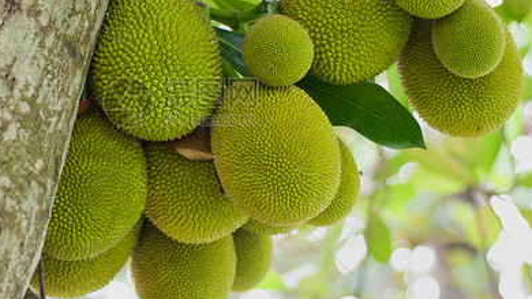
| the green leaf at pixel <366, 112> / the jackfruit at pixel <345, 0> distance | 0.20 m. |
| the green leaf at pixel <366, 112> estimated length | 0.23 m. |
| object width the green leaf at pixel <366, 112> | 0.08 m. |
